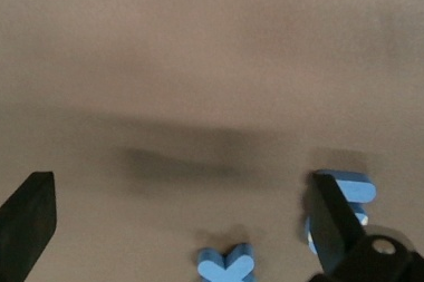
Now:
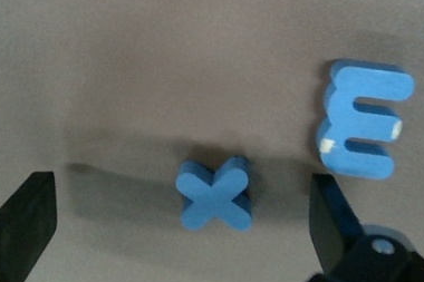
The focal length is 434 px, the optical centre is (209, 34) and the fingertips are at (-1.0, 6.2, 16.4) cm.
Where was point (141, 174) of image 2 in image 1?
[168, 258]
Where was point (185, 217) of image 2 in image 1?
out of view
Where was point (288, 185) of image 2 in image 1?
[285, 266]
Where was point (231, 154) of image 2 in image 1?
[239, 241]
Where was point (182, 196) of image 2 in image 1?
[202, 277]
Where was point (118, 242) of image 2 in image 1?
out of view
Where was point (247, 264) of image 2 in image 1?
out of view
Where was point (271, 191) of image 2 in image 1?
[272, 270]
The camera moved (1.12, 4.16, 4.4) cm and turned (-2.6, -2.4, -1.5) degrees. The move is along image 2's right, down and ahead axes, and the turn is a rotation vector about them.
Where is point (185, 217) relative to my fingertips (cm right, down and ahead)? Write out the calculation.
In image 1: out of view, so can't triangulate
Depth by eye ~ 14.5 cm
Right of the camera = (x - centre x) * depth / focal length = (185 - 209) * 14.5 / 434 = -0.8 cm
Down from the camera = (y - centre y) * depth / focal length = (217 - 34) * 14.5 / 434 = 6.1 cm
Offset = (right, down, depth) - fingertips = (-0.8, 6.1, 14.5) - (-1.0, 6.2, 16.4) = (0.2, -0.1, -1.9) cm
Between the fingers? yes
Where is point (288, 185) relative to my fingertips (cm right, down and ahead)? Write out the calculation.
In image 1: (285, 266)
Lens distortion: small
Corrected for the turn = (285, 266) rotated by (2.6, 2.4, 1.5) degrees = (296, 245)
Parallax in y = 245 - 185 = 60 px
Pixels from centre = 245 - 34 = 211 px
Depth = (focal length * move down - pixels from centre * move ahead) / parallax = (434 * 4.16 - 211 * 4.4) / 60 = (1805.44 - 928.4) / 60 = 877.04 / 60 = 14.6 cm
Right of the camera = (x - centre x) * depth / focal length = (288 - 209) * 14.6 / 434 = 2.7 cm
Down from the camera = (y - centre y) * depth / focal length = (185 - 34) * 14.6 / 434 = 5.1 cm
Offset = (right, down, depth) - fingertips = (2.7, 5.1, 14.6) - (-1.0, 6.2, 16.4) = (3.7, -1.1, -1.8) cm
Between the fingers? maybe
